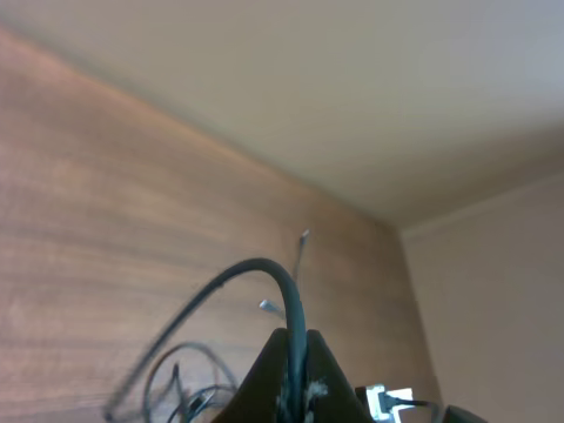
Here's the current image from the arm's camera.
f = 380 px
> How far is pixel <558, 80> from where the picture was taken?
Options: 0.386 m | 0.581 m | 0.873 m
0.581 m
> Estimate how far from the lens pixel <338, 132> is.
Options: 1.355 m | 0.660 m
0.660 m
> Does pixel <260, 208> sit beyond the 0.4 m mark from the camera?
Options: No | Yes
Yes
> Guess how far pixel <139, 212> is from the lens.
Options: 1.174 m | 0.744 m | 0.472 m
0.472 m
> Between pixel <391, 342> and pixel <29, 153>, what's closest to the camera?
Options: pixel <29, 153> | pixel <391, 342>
pixel <29, 153>
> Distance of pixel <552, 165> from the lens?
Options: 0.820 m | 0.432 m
0.820 m
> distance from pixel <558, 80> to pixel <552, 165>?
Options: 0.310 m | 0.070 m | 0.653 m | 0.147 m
0.310 m
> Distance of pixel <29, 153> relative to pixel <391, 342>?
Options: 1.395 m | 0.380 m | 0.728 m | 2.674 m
0.728 m
